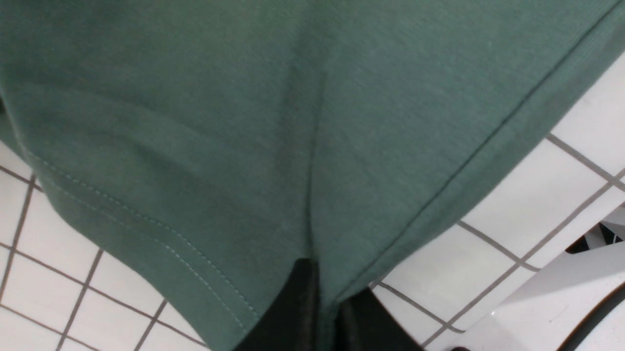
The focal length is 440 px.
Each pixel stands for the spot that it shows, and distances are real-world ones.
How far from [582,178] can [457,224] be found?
47 millimetres

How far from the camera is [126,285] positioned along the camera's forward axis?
220 mm

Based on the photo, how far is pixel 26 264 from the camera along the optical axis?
0.725 ft

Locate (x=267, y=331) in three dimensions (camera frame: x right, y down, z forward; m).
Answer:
(-0.009, 0.027, 0.080)

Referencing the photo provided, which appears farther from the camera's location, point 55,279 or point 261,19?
point 55,279

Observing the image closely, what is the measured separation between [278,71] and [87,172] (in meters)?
0.085

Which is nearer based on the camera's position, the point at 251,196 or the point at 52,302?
the point at 251,196

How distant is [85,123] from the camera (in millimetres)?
171

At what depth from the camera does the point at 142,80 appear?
0.533 ft

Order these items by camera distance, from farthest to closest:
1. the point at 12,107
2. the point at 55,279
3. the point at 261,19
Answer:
1. the point at 55,279
2. the point at 12,107
3. the point at 261,19

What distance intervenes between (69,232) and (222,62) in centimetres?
11.8

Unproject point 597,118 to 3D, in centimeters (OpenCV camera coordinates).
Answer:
(9.7, -2.2, 15.3)

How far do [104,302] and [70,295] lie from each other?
0.059 feet

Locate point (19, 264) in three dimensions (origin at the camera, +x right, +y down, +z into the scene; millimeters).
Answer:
(-148, 42, 222)

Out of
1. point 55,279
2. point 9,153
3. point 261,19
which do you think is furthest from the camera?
point 55,279

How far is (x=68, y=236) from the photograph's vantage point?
209mm

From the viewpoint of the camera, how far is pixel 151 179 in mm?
172

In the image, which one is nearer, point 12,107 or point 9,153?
point 12,107

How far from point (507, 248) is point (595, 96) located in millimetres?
67

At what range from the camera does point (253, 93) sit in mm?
156

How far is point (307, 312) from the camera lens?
0.087 meters

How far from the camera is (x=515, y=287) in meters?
0.191

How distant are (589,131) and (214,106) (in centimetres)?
13.3
